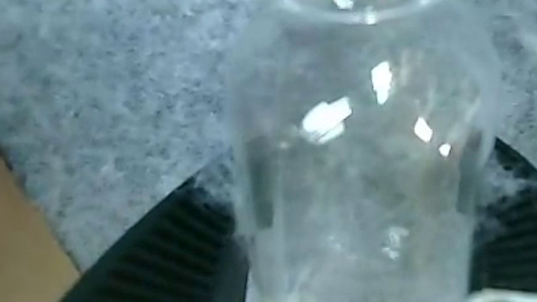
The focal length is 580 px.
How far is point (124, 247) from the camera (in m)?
0.10
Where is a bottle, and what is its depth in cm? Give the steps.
Location: (363, 74)
Edge pixels: (231, 119), (493, 119)
Apparent size = 493 - 231 = 262 px
Actual size ≈ 5.3 cm
Distance from the camera = focal length * actual size / apparent size = 580 * 5.3 / 262 = 11.7 cm
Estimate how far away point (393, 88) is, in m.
0.11
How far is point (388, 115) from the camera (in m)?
0.11
